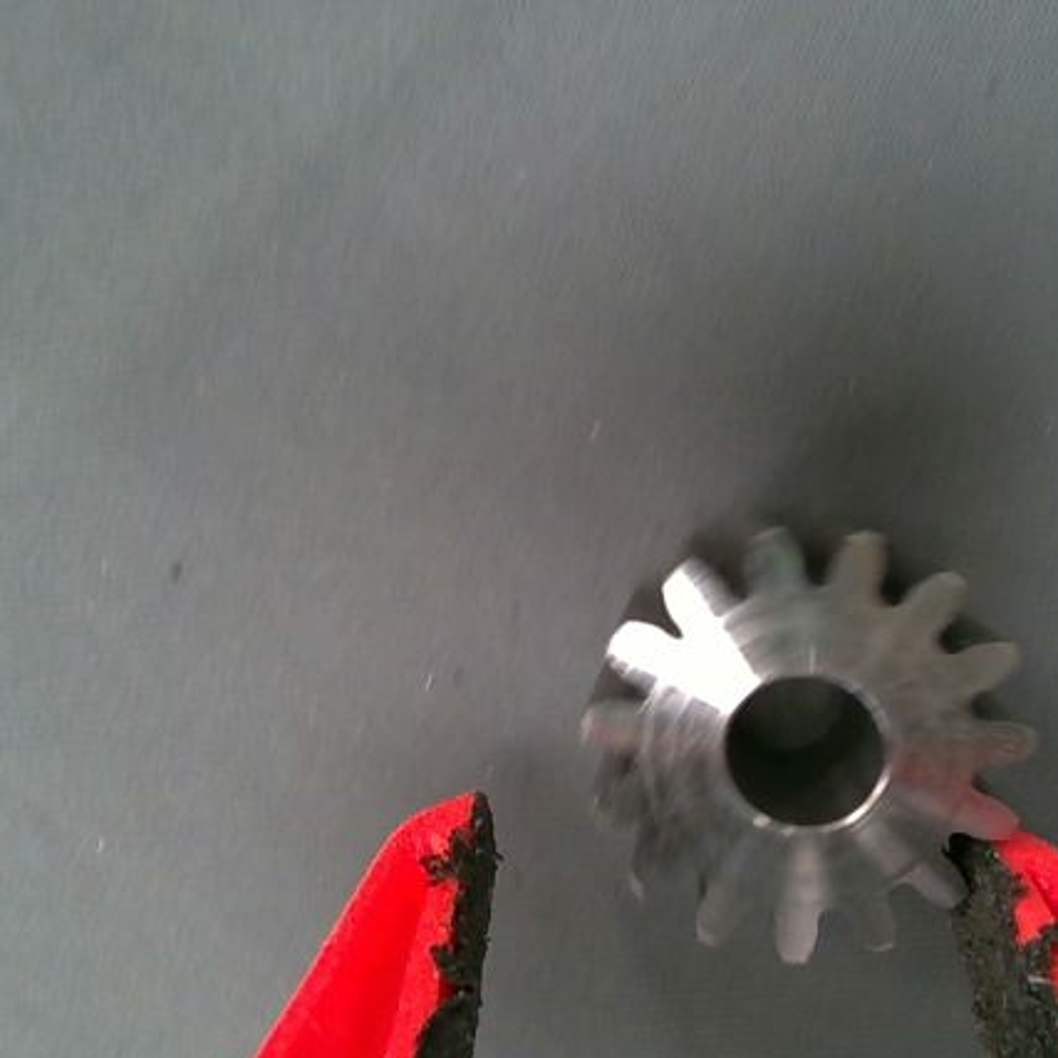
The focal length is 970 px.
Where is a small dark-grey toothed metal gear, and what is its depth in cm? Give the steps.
Position in the image: (759, 695)
Endpoints: (769, 530), (843, 910)
Apparent span = √((843 - 769)² + (910 - 530)²) = 387 px
Physical span ≈ 4.1 cm
Depth = focal length × physical span / apparent span = 970 × 4.1 / 387 = 10.3 cm
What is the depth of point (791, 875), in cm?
9.5
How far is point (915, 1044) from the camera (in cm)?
11.8
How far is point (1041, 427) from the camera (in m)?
0.10
